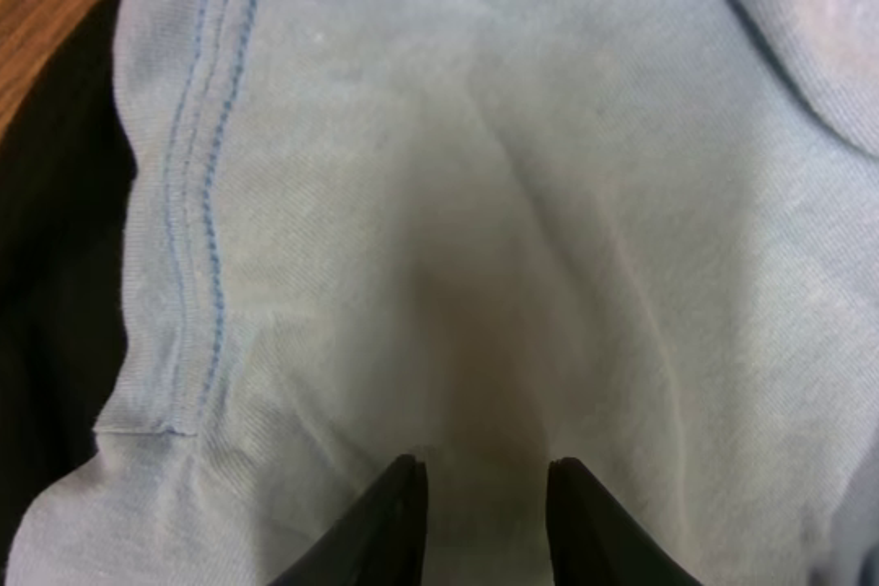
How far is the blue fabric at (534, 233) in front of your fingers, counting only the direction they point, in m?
0.025
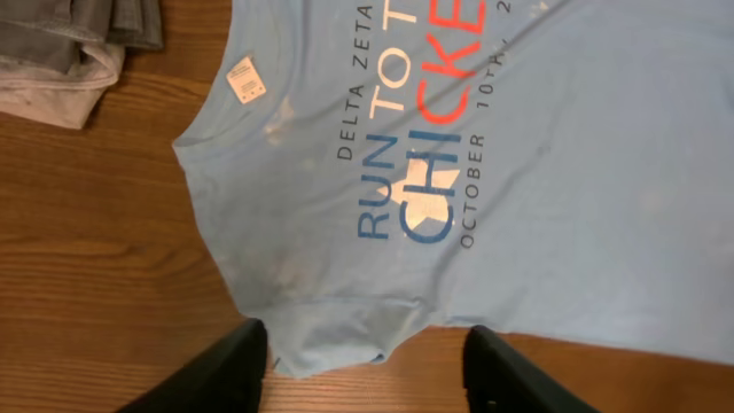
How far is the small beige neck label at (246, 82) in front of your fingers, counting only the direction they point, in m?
0.287
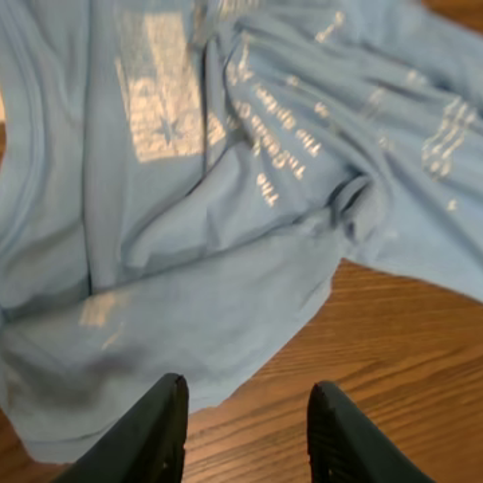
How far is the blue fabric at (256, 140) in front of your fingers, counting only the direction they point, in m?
0.222
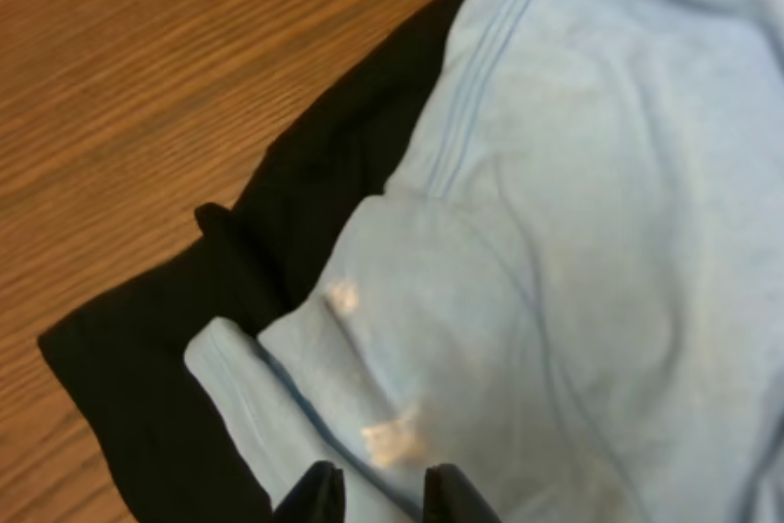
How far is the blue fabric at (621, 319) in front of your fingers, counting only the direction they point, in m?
0.096
